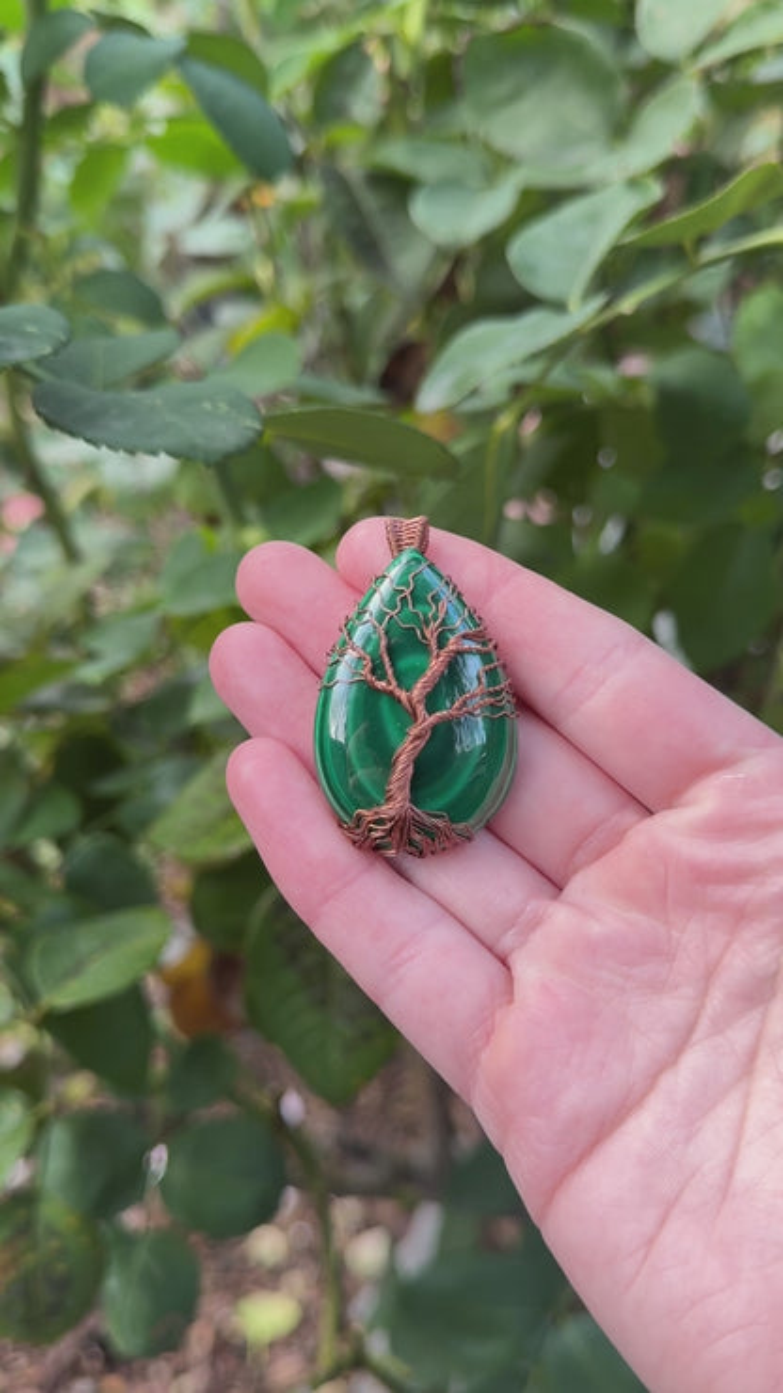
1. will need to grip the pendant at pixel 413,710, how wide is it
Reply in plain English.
Probably around 3.0 centimeters.
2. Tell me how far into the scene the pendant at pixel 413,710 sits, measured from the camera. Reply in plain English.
Approximately 26.5 centimeters.
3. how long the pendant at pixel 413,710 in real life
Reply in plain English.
I'd guess 5.1 centimeters.
